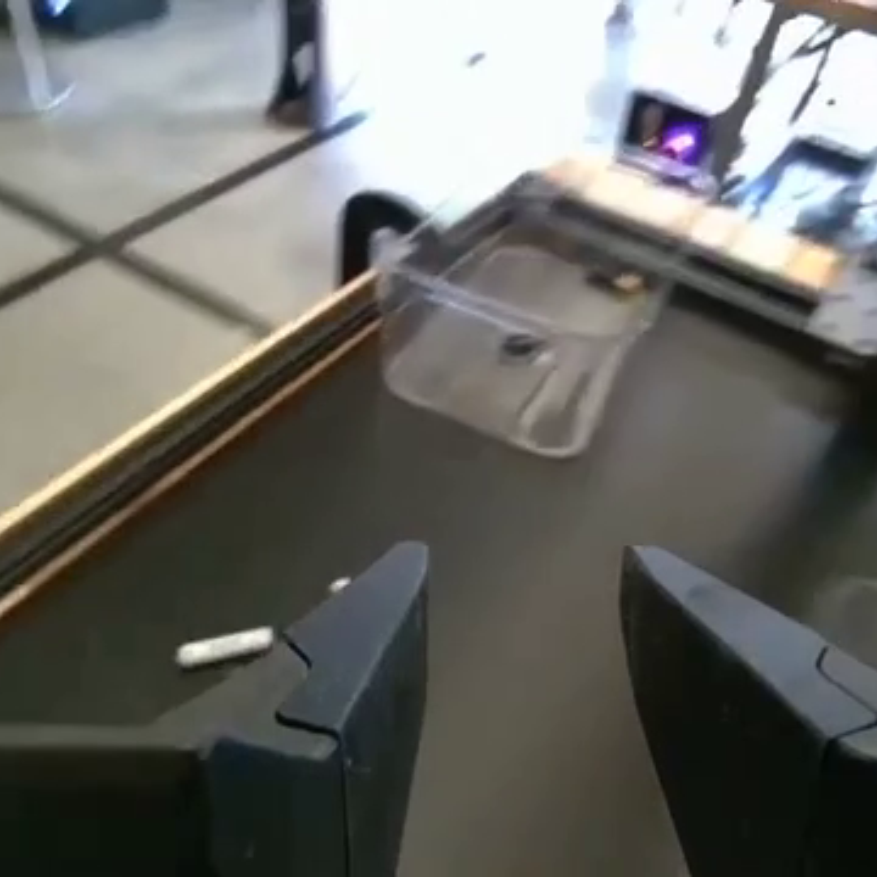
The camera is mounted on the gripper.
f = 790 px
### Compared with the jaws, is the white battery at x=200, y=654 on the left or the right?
Left, as far as I can tell.

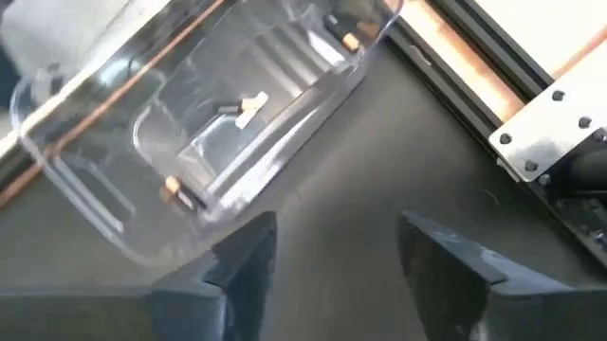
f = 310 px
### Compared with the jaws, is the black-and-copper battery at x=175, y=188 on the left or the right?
Left, as far as I can tell.

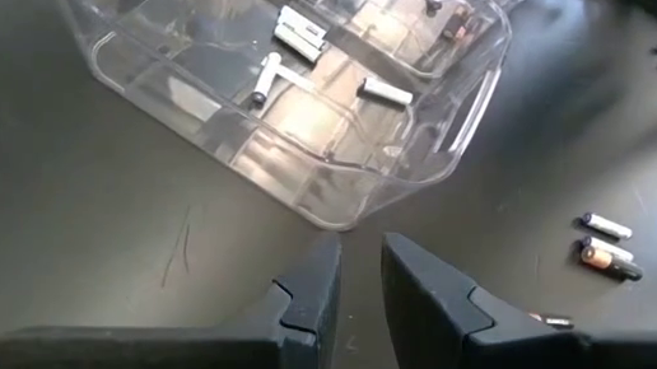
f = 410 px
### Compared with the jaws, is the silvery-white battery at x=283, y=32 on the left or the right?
Left, as far as I can tell.

